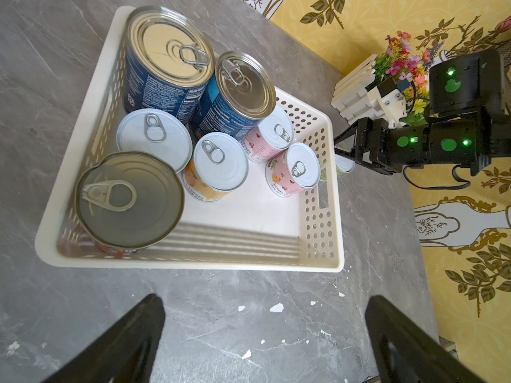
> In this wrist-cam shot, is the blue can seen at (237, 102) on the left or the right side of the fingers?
That's left.
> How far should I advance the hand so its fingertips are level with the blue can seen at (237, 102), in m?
The blue can seen at (237, 102) is 0.202 m ahead.
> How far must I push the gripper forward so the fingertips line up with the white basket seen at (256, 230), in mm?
Estimated 218 mm.
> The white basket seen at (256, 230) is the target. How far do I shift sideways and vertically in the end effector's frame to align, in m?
The in-plane displacement from the gripper axis to the white basket seen at (256, 230) amounts to 0.007 m to the left and 0.130 m down.
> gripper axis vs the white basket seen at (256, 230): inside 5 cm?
no
